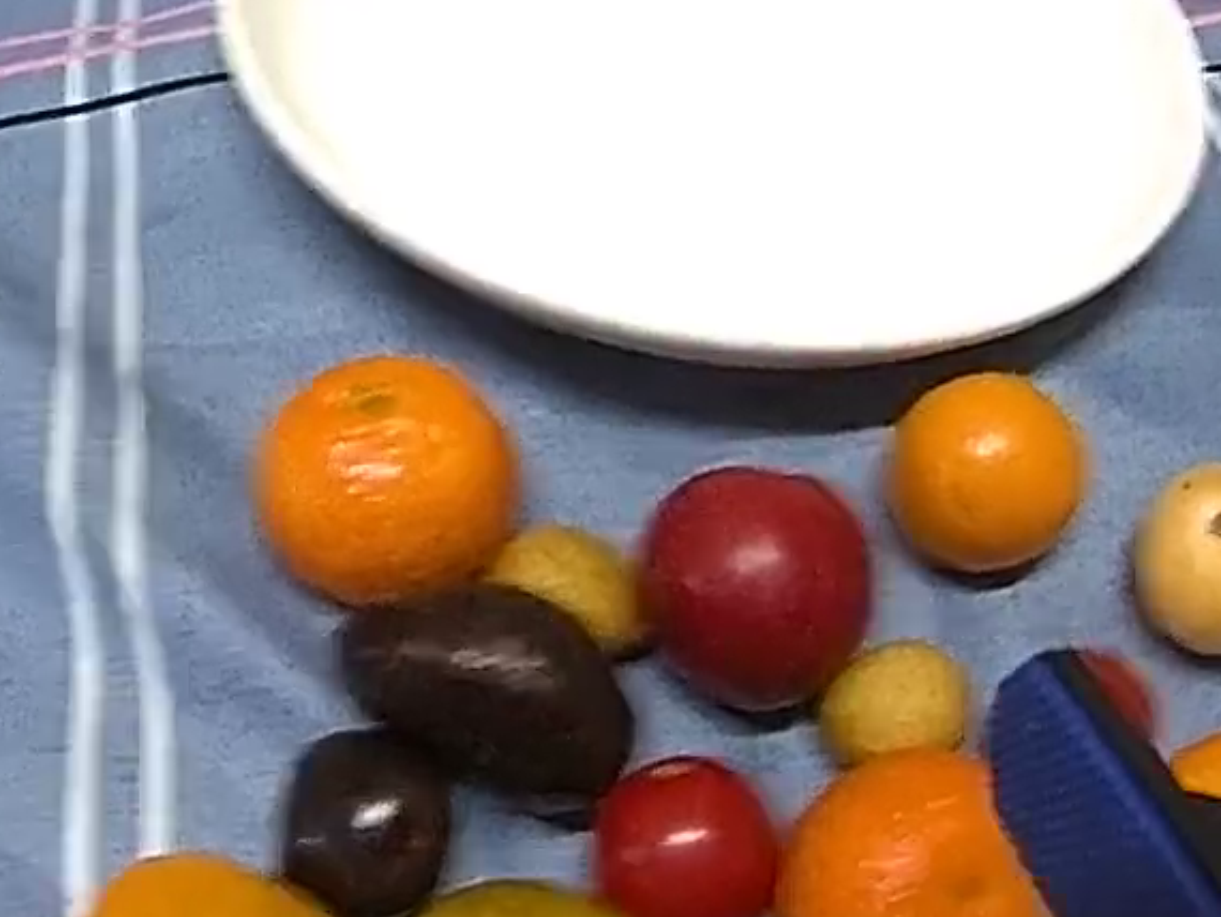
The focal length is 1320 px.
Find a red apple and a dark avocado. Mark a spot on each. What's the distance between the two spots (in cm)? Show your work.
Red apple: pixel (757, 585), depth ≈ 20.4 cm
Dark avocado: pixel (485, 686), depth ≈ 18.7 cm
Offset in the image plane ≈ 4.5 cm
Depth offset = 20.4 − 18.7 = 1.7 cm
Straight-line distance = √(offset in the image plane² + depth offset²) = √(4.5² + 1.7²) = 4.8 cm
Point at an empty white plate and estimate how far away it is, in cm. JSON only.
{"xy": [710, 39], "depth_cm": 34.7}
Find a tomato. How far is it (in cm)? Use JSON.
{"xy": [682, 853], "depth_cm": 18.0}
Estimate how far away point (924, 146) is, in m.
0.32
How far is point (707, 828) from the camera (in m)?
0.18
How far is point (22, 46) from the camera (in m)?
0.35
